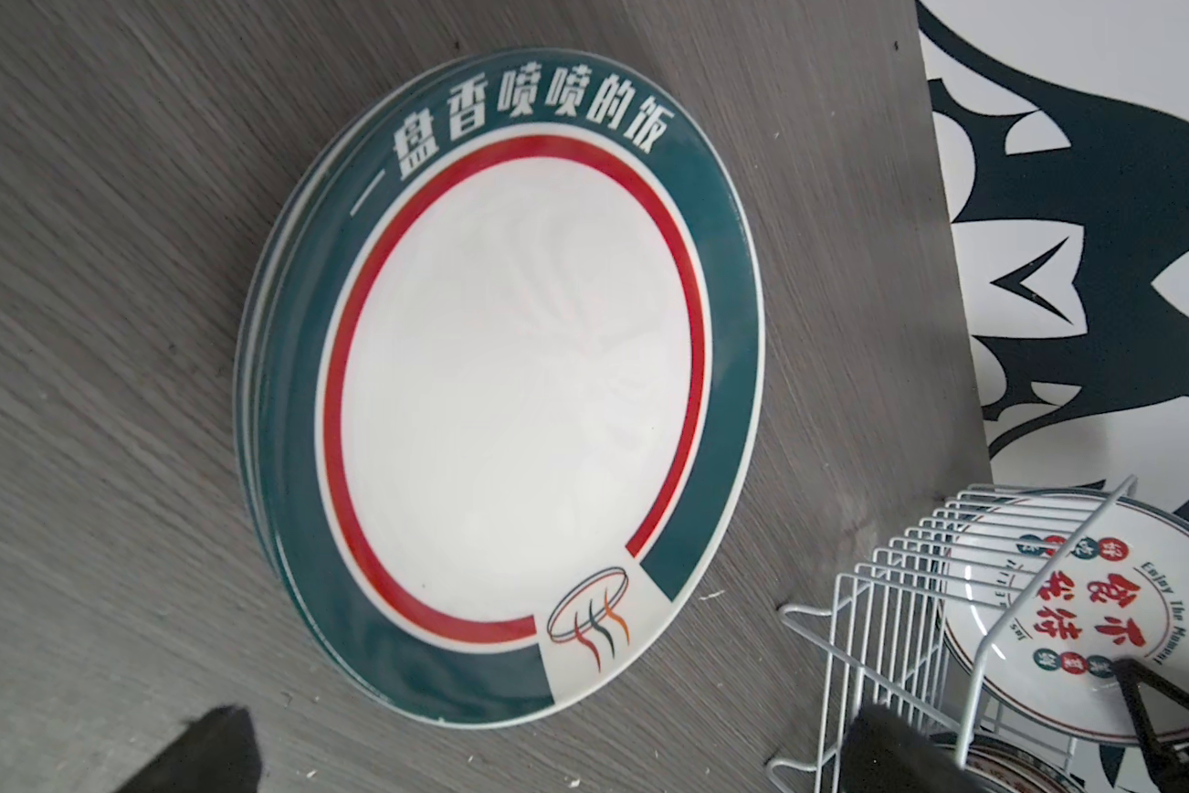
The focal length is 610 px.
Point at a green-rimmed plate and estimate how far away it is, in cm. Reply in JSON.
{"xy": [498, 394], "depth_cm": 20.0}
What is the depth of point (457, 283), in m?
0.182
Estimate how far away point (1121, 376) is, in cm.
51.1
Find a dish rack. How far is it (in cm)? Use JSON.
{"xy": [876, 634], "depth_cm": 49.9}
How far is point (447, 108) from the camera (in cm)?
15.3
